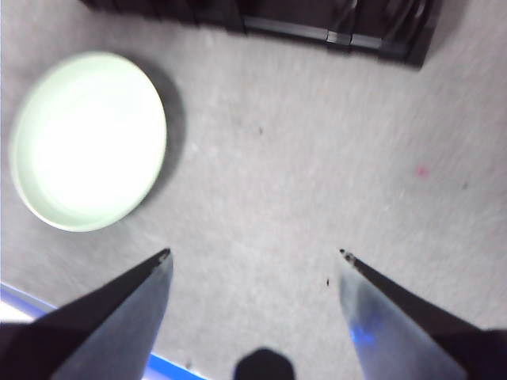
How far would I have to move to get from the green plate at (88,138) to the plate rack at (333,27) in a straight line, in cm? 29.8 centimetres
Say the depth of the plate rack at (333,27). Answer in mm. 349 millimetres
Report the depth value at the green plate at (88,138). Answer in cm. 42.1 centimetres
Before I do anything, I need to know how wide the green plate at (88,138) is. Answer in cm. 19.7 centimetres
